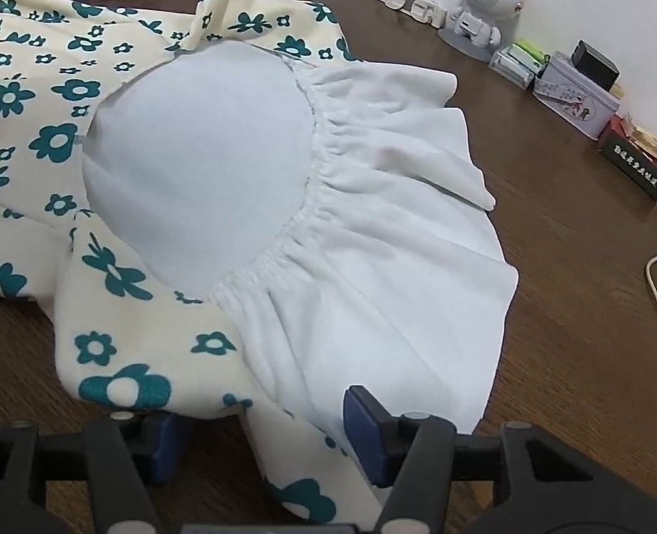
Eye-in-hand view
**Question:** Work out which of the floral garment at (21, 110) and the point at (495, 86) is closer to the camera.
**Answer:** the floral garment at (21, 110)

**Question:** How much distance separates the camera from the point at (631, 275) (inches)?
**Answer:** approx. 13.5 inches

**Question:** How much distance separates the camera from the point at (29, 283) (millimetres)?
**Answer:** approx. 159 millimetres

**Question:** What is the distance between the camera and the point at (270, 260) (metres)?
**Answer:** approx. 0.214 metres

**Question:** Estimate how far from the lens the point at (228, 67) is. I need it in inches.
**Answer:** approx. 12.7 inches

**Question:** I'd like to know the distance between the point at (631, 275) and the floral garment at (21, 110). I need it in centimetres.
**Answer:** approx. 46.0 centimetres

